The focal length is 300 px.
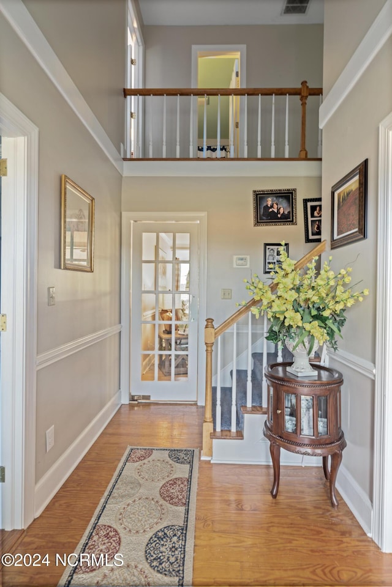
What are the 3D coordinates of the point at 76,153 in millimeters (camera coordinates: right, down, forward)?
(-840, -992, 2129)

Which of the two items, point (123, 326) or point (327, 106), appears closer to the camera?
point (327, 106)

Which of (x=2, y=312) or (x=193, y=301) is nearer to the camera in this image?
(x=2, y=312)

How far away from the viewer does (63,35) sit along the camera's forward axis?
185 centimetres

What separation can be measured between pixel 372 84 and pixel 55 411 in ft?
8.51

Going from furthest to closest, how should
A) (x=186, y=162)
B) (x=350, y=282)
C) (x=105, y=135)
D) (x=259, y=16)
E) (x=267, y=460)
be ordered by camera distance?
(x=259, y=16)
(x=186, y=162)
(x=105, y=135)
(x=267, y=460)
(x=350, y=282)

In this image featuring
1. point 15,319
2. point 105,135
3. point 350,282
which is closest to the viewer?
point 15,319

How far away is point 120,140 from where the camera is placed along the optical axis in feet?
10.5

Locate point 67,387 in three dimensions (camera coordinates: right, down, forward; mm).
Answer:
(-865, 635, 2025)

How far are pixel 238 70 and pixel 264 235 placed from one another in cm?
240

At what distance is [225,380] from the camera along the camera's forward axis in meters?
3.31

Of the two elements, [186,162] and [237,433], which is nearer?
[237,433]

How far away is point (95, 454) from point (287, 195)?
3039mm

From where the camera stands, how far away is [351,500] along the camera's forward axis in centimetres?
175

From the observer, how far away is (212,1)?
3684mm

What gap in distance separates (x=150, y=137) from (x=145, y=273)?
153 cm

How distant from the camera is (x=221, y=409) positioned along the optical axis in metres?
2.54

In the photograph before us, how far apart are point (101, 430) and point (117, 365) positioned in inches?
28.7

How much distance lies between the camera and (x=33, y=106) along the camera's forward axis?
1583 mm

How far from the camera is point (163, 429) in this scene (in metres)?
2.72

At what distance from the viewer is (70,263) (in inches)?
80.2

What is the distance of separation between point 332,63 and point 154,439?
3189mm

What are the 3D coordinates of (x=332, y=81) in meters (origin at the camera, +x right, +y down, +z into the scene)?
(0.98, -1.52, 2.16)
